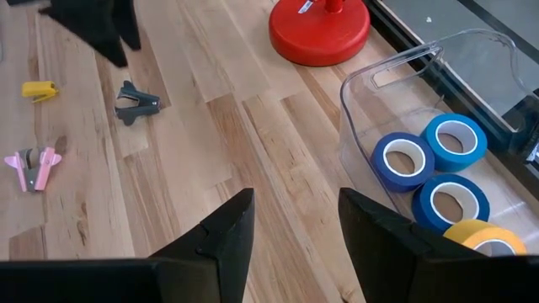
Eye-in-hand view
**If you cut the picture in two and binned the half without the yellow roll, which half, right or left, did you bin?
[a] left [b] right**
[a]

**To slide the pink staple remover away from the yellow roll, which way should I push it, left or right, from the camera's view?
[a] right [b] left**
[b]

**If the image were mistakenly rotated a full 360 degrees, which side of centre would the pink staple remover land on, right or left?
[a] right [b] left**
[b]

